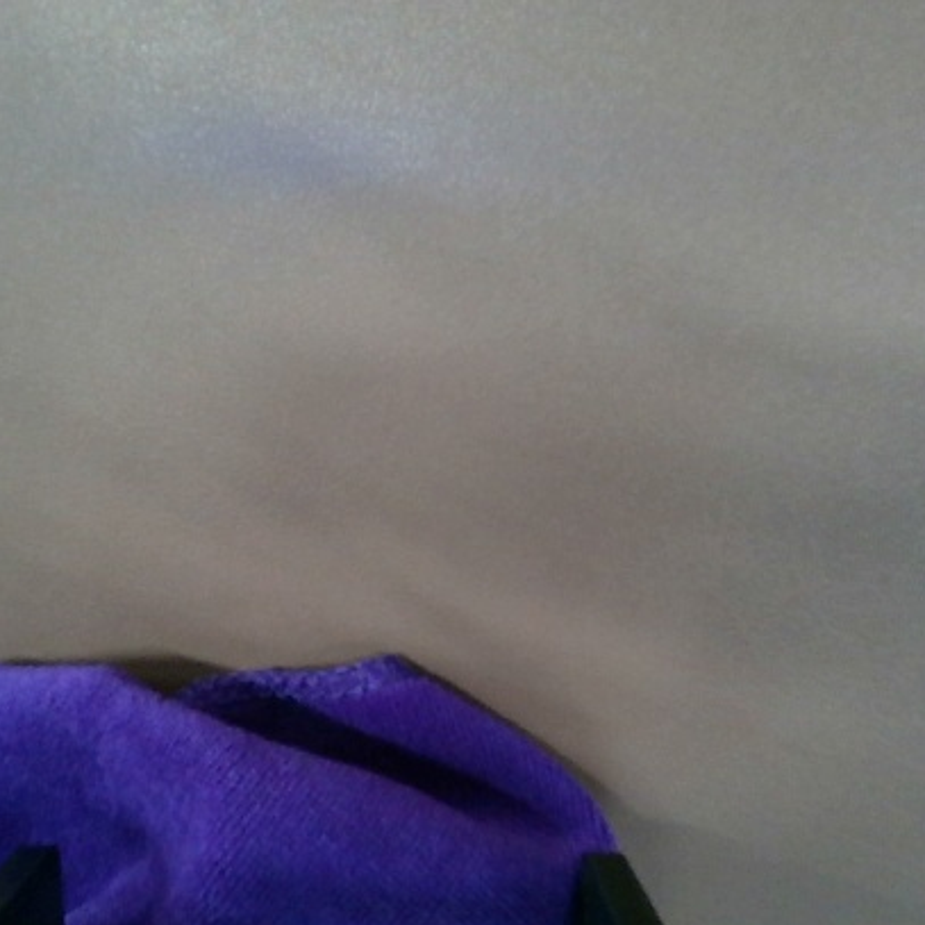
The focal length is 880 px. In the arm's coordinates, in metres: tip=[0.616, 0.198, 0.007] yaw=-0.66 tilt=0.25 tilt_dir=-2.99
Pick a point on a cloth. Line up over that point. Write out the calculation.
Cloth: pixel (226, 798)
Where the gripper would land: (329, 869)
Offset right in the image ~ -0.012 m
Offset up in the image ~ 0.026 m
Image right, in the arm's axes = (cos(yaw), sin(yaw)) = (cos(-0.66), sin(-0.66)) = (0.790, -0.613)
Image up, in the arm's axes = (-sin(yaw), cos(yaw)) = (0.613, 0.790)
Move = offset right * image right + offset up * image up = -0.012 * (0.790, -0.613) + 0.026 * (0.613, 0.790) = (0.006, 0.028) m
Target = tip + move = (0.616, 0.198) + (0.006, 0.028) = (0.622, 0.226) m
Length of the move = sqrt(0.006**2 + 0.028**2) = 0.029 m
Lined up before the move (within 0.02 m)? 0.029 >= 0.02, so no
